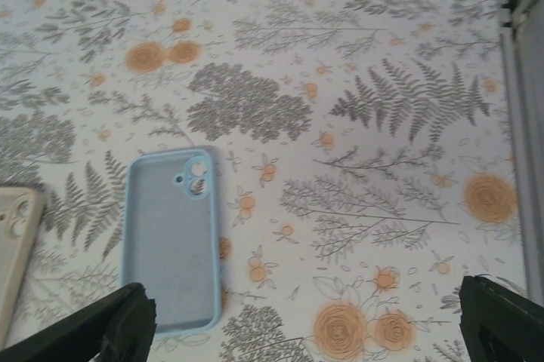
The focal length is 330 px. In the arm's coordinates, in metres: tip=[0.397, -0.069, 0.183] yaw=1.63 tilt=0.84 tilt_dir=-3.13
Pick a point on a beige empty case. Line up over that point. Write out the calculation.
Beige empty case: at (4, 249)
Going straight down, the gripper lands at: (302, 311)
Offset right in the image ≈ -0.249 m
Offset up in the image ≈ 0.048 m
Image right, in the arm's axes = (cos(yaw), sin(yaw)) = (cos(1.63), sin(1.63)) = (-0.059, 0.998)
Image up, in the arm's axes = (-sin(yaw), cos(yaw)) = (-0.998, -0.059)
Move = offset right × image right + offset up × image up = -0.249 × (-0.059, 0.998) + 0.048 × (-0.998, -0.059) = (-0.033, -0.251) m
Goal = tip + move = (0.397, -0.069) + (-0.033, -0.251) = (0.364, -0.320) m
Length of the move = √((-0.033)² + (-0.251)²) = 0.253 m
Lined up to begin with (within 0.02 m)? 0.253 ≥ 0.02, so no
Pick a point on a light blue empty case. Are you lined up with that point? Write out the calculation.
Light blue empty case: at (169, 240)
Going straight down, the gripper lands at: (302, 311)
Offset right in the image ≈ -0.111 m
Offset up in the image ≈ 0.055 m
Image right, in the arm's axes = (cos(yaw), sin(yaw)) = (cos(1.63), sin(1.63)) = (-0.059, 0.998)
Image up, in the arm's axes = (-sin(yaw), cos(yaw)) = (-0.998, -0.059)
Move = offset right × image right + offset up × image up = -0.111 × (-0.059, 0.998) + 0.055 × (-0.998, -0.059) = (-0.048, -0.114) m
Goal = tip + move = (0.397, -0.069) + (-0.048, -0.114) = (0.349, -0.183) m
Length of the move = √((-0.048)² + (-0.114)²) = 0.124 m
Lined up (within 0.02 m)? 0.124 ≥ 0.02, so no
